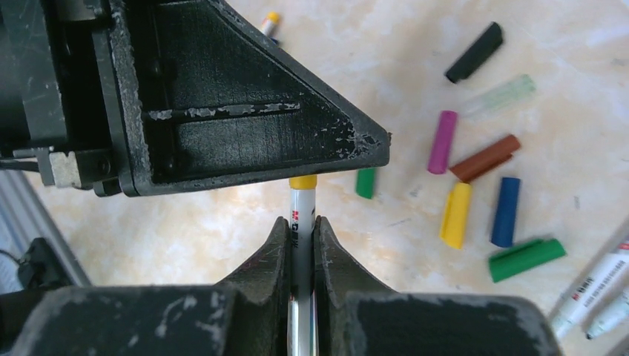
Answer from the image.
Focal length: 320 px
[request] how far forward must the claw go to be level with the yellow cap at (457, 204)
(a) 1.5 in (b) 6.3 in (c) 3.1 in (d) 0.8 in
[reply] a
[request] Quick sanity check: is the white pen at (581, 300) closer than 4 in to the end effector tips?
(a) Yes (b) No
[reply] b
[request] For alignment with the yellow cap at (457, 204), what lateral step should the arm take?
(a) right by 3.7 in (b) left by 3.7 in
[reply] a
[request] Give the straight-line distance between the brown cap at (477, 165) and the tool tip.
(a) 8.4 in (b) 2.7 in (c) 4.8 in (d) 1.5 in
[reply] c
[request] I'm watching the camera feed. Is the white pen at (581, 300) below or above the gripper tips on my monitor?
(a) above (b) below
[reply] b
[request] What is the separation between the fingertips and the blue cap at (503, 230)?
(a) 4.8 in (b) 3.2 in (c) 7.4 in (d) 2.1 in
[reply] a
